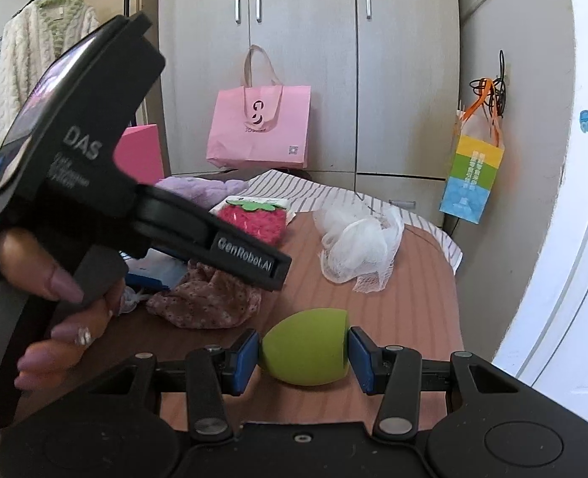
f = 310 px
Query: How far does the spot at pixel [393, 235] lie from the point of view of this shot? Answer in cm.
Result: ~24.3 centimetres
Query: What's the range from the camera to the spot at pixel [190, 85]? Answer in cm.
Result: ~99.4 centimetres
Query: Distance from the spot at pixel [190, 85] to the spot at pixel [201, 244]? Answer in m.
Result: ~1.094 metres
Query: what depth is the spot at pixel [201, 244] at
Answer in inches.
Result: ~4.6 inches
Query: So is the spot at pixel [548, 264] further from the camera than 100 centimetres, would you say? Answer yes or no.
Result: no
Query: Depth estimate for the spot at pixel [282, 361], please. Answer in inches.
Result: ~5.2 inches
